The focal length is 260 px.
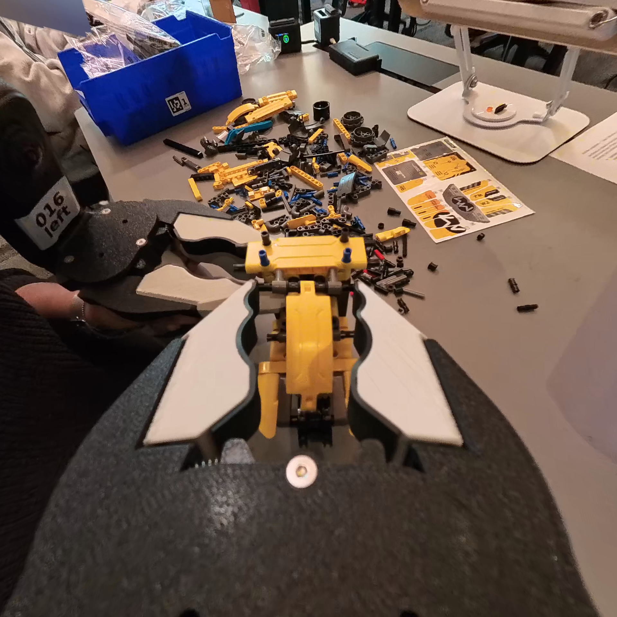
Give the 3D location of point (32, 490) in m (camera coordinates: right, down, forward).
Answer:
(-0.186, 0.123, 0.175)

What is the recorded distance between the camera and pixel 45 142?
0.135m

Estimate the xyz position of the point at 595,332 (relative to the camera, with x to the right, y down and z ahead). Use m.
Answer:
(0.260, 0.021, 0.234)

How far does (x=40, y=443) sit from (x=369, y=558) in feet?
0.852

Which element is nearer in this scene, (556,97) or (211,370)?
(211,370)

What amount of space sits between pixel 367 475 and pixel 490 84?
690mm

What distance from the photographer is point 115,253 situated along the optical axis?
0.550ft

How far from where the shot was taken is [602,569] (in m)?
0.161

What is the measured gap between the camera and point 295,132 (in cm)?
45.7

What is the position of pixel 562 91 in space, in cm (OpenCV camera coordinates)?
(34.1, -29.0, 34.7)

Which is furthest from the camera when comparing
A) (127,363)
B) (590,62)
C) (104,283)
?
(590,62)

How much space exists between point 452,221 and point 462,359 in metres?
0.179

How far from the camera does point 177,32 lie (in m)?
0.570

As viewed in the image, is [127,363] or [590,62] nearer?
[127,363]

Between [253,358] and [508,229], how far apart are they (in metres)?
0.325

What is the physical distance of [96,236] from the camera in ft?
0.571

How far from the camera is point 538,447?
19.6 centimetres

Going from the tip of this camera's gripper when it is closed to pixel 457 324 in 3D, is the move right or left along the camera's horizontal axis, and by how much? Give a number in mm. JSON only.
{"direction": "right", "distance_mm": 145}

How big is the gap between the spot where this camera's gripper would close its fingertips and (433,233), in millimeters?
233

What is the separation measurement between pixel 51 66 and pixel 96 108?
1.623 ft

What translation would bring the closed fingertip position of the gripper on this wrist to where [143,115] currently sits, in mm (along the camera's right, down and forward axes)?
(-304, -341, 325)

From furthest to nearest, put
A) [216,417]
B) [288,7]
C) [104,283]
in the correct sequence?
[288,7], [104,283], [216,417]

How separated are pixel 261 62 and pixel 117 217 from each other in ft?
2.313

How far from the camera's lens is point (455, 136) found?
400 millimetres

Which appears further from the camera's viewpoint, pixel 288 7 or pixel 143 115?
pixel 288 7

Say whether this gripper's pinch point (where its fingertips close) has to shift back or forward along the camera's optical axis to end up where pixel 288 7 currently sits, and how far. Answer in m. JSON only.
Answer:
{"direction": "forward", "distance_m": 0.455}

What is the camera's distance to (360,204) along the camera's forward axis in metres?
0.352
